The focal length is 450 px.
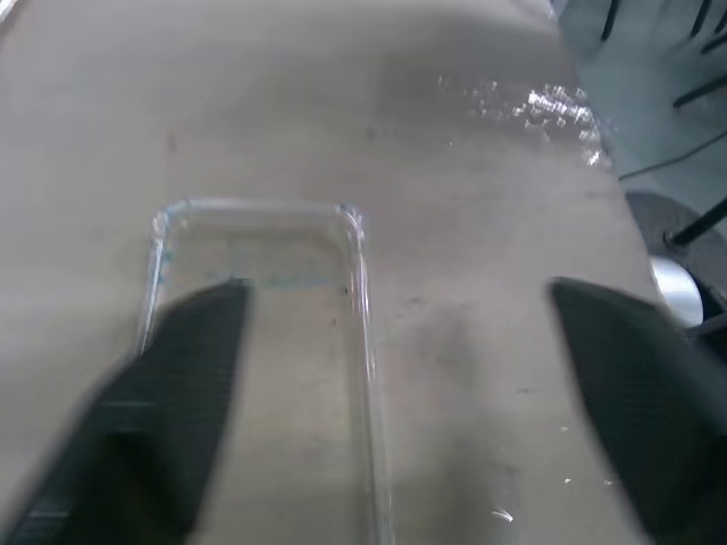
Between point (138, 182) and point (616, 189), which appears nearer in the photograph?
point (138, 182)

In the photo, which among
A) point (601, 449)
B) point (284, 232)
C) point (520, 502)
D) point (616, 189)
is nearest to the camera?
point (601, 449)

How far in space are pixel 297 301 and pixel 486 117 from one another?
0.111 meters

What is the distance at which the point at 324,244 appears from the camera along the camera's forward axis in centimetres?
13.2

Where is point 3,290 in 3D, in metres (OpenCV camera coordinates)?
(-0.092, 0.004, 0.113)

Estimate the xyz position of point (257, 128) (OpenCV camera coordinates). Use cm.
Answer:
(-3.6, -5.0, 15.3)

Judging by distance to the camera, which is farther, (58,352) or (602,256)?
(602,256)

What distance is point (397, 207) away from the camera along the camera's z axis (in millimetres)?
144

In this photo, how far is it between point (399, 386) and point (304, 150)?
84 millimetres

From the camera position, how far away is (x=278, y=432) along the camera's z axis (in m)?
0.104

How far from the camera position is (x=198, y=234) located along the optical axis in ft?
0.422

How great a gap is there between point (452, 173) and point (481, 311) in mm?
54

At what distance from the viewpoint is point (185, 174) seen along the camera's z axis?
5.45 inches

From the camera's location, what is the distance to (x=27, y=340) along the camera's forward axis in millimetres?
108

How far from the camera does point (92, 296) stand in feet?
0.378

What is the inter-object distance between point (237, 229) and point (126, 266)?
1.23 inches

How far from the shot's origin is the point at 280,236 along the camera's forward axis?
13.2cm

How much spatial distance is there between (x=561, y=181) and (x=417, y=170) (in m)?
0.056

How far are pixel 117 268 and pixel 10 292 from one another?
0.026 metres

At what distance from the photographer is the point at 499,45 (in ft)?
0.677

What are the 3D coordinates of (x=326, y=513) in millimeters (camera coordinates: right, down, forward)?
(-8, 52, 97)

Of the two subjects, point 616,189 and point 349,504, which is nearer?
point 349,504

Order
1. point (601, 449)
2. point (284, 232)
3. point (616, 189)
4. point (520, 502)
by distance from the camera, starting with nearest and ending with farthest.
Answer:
point (601, 449), point (520, 502), point (284, 232), point (616, 189)
